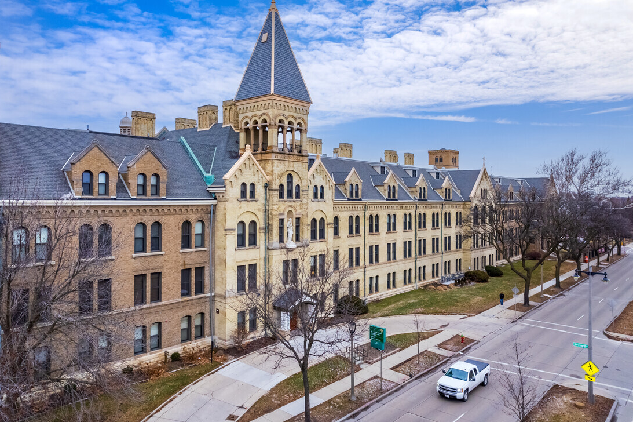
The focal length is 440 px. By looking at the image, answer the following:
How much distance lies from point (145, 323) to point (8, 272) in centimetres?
1287

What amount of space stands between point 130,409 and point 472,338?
25823mm

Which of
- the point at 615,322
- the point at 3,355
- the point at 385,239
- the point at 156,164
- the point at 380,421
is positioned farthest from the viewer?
the point at 385,239

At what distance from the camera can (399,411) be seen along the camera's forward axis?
24.0 meters

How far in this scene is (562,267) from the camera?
236 ft

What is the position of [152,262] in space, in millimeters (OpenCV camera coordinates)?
(-10992, 3465, 29373)

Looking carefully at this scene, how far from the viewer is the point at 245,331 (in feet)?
108

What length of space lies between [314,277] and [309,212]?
10896 mm

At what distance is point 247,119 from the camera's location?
36937 mm

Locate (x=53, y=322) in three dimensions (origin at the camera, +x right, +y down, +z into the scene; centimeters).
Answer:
(-1148, 486, 1901)

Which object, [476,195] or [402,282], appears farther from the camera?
[476,195]

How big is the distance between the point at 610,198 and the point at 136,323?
69.2 m

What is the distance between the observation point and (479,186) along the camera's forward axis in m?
66.6

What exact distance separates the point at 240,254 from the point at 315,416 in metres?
13.9

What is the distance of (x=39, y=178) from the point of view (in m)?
24.8

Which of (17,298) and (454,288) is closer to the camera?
(17,298)

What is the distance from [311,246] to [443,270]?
2689 centimetres

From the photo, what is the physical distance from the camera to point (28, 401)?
1993 centimetres

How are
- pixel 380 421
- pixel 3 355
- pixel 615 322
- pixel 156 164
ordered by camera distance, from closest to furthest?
pixel 3 355, pixel 380 421, pixel 156 164, pixel 615 322

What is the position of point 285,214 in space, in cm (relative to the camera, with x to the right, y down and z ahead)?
(-259, 25, 3638)

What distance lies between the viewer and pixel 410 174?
63.9m

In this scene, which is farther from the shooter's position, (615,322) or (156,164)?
(615,322)

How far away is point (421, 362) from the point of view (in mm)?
30828
